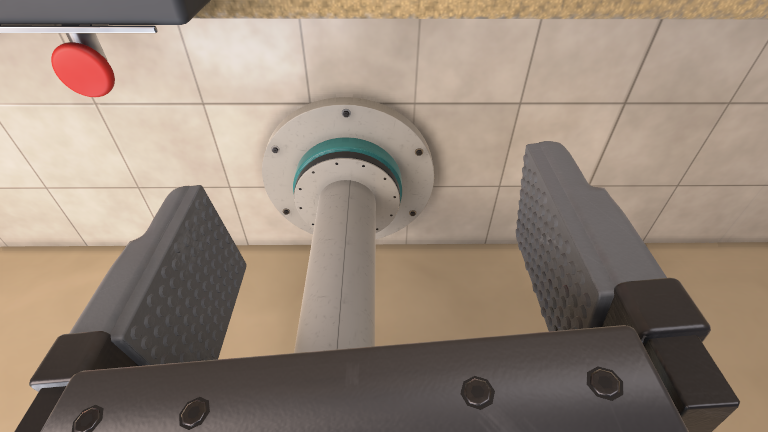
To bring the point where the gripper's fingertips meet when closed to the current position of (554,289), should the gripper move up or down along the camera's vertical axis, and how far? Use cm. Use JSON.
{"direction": "down", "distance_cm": 2.0}

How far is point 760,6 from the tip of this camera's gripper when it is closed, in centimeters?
35.9

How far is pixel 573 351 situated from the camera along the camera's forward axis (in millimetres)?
62

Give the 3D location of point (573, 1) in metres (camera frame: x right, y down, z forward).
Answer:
(0.136, -0.154, 0.294)

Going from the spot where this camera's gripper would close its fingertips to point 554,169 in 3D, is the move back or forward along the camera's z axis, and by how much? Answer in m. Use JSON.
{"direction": "back", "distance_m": 0.028}

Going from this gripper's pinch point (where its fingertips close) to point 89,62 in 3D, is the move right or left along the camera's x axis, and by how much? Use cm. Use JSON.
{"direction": "left", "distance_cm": 18.3}

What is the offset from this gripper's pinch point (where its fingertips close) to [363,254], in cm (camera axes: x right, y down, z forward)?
(-4.5, 9.4, 85.4)

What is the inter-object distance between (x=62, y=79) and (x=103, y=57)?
1.28 inches

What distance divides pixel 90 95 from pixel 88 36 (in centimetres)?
3.7

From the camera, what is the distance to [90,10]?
238mm

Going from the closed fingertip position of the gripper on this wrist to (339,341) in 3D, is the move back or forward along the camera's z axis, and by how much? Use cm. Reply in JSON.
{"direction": "forward", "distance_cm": 66.1}

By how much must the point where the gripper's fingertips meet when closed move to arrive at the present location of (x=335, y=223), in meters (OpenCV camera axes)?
(-0.118, 0.020, 0.904)

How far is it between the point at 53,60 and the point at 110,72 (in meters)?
0.032

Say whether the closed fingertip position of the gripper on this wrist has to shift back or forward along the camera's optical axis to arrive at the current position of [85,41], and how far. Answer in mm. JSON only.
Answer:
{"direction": "forward", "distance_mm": 132}

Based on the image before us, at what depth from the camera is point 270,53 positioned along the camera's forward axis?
105.9cm

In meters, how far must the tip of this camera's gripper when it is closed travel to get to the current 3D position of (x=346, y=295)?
0.766

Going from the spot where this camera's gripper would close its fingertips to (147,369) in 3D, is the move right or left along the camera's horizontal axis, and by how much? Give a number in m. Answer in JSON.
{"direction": "left", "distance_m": 0.036}

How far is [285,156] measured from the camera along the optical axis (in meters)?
1.221

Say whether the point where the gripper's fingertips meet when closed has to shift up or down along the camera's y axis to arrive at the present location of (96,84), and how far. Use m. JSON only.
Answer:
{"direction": "up", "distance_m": 0.086}

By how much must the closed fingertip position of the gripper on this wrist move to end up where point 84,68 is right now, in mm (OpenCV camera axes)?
(-188, -94, 132)
